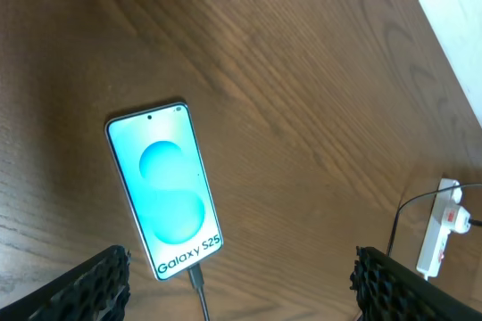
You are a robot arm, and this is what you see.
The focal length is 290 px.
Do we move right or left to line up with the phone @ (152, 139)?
left
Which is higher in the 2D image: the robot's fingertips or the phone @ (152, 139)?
the phone @ (152, 139)
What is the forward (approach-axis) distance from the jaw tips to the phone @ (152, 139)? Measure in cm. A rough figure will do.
15
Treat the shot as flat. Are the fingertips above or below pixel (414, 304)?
above
